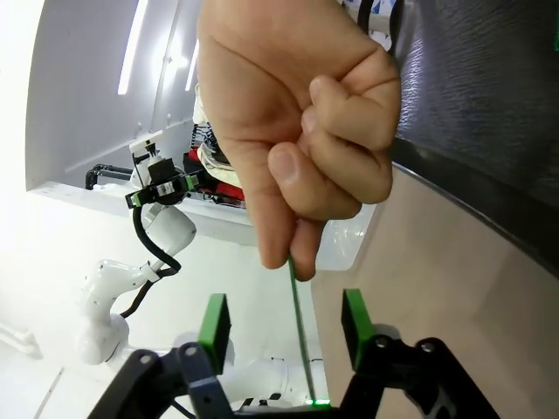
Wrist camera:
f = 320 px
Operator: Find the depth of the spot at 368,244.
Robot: I'd say 50.0 centimeters.
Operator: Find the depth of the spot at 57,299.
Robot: I'd say 198.7 centimeters.
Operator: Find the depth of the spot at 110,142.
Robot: I'd say 280.6 centimeters.
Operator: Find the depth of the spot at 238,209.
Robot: I'd say 224.9 centimeters.
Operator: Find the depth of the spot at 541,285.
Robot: I'd say 15.5 centimeters.
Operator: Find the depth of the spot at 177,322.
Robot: I'd say 201.7 centimeters.
